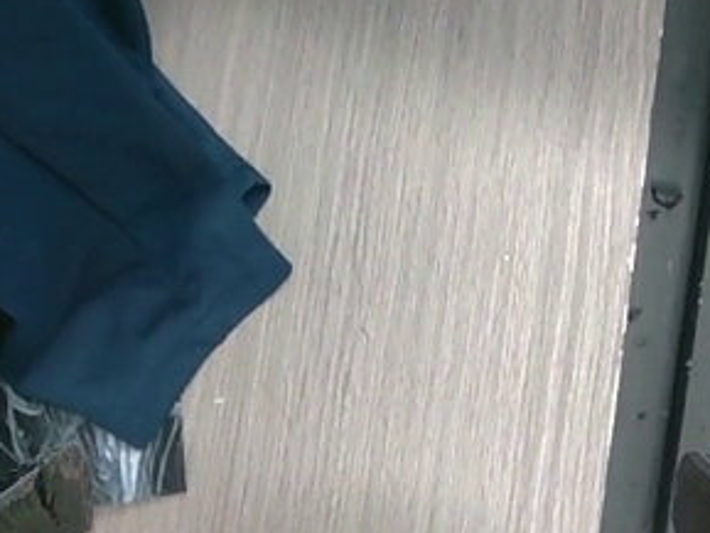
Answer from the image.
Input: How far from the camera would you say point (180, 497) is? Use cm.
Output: 42.2 cm.
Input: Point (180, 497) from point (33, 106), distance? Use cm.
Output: 20.4 cm.
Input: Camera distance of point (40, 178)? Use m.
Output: 0.301 m.
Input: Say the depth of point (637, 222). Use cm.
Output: 45.4 cm.
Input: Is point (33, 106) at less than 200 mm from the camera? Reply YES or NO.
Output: NO.
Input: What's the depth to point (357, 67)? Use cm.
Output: 46.5 cm.
